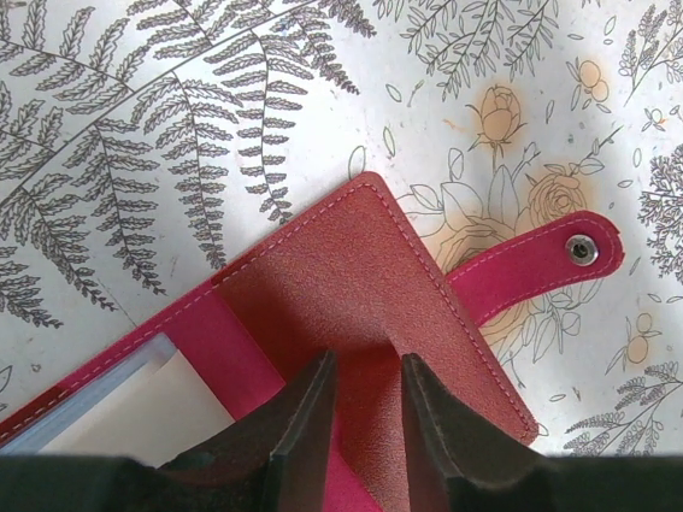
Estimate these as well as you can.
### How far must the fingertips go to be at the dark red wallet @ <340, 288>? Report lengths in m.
0.02m

